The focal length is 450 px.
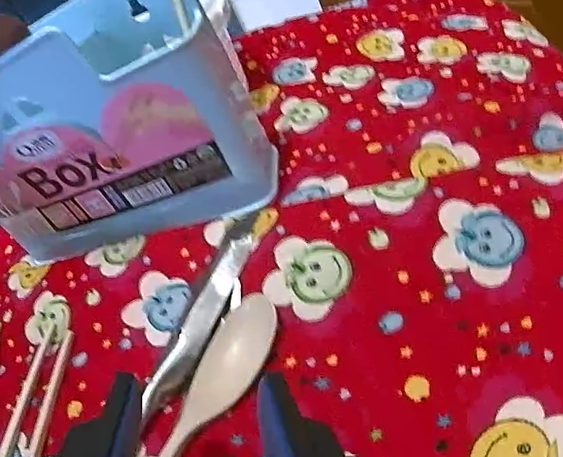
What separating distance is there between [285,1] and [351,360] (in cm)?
142.6

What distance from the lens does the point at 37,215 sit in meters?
0.250

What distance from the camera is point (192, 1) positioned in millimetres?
200

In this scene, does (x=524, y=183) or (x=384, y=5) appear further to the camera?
(x=384, y=5)

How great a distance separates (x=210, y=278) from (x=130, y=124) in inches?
3.34

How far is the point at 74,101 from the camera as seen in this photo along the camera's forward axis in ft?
0.626

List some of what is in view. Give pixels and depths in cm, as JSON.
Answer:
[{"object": "metal knife", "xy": [210, 291], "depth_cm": 19.9}, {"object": "cream spoon", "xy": [240, 342], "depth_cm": 17.2}, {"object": "light-blue utensil box", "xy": [109, 146], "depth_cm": 21.2}]

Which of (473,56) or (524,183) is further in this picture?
(473,56)

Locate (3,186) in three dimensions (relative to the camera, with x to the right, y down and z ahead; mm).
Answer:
(-164, -29, 230)

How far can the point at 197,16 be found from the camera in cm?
19.8

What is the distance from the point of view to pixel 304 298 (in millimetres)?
184

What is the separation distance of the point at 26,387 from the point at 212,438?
11.1cm

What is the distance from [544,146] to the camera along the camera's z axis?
0.690 feet

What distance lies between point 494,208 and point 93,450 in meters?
0.172

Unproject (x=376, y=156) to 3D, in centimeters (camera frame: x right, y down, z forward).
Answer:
(5.4, -4.0, 24.4)

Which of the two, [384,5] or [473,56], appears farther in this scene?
[384,5]

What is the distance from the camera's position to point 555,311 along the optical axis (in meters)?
0.139

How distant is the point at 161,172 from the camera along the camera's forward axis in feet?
0.747
